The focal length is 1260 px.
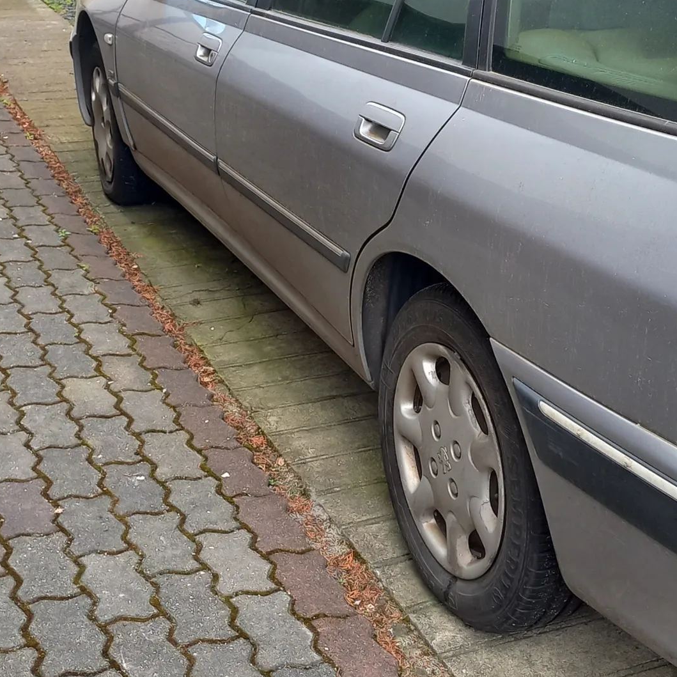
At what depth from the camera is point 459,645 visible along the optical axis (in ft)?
9.34

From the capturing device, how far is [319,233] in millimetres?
3300

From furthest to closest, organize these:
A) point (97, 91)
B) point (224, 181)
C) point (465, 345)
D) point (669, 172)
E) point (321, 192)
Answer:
point (97, 91) > point (224, 181) > point (321, 192) > point (465, 345) > point (669, 172)

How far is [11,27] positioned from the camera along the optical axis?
9.76 metres

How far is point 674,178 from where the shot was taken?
2.04 m

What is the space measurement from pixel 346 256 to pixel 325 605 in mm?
836

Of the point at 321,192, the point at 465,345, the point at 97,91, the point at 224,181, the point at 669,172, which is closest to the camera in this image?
the point at 669,172

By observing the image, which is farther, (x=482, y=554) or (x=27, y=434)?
(x=27, y=434)

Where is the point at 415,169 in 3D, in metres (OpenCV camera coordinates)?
(0.17, -0.37, 2.74)

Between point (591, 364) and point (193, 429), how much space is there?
1.86 m

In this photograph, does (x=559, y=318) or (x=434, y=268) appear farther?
(x=434, y=268)

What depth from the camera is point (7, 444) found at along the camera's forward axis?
369cm

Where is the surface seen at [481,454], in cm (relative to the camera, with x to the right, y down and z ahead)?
(30, 24, 271)

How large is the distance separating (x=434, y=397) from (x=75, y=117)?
16.4ft

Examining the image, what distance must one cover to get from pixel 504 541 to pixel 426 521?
0.36 meters

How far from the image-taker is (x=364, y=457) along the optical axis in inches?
144

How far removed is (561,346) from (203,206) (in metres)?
2.41

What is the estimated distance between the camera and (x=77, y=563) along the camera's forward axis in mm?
3142

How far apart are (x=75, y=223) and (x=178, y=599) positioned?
292 centimetres

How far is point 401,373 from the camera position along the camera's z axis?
9.80 ft

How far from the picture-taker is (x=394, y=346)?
2983 millimetres

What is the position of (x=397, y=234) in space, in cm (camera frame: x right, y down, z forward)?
(13, -23, 284)

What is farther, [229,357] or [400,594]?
[229,357]
